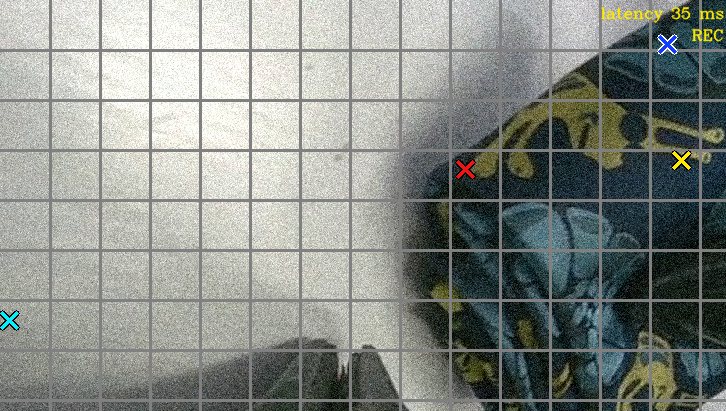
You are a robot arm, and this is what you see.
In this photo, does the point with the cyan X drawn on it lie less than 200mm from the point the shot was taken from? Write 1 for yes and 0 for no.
1
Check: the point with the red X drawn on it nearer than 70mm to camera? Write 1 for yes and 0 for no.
0
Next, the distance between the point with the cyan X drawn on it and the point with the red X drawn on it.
roughly 92mm
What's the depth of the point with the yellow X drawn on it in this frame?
Looks like 151mm.
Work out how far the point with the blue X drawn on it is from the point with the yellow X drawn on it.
Close to 26mm.
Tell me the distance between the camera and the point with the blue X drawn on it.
I'd say 158mm.
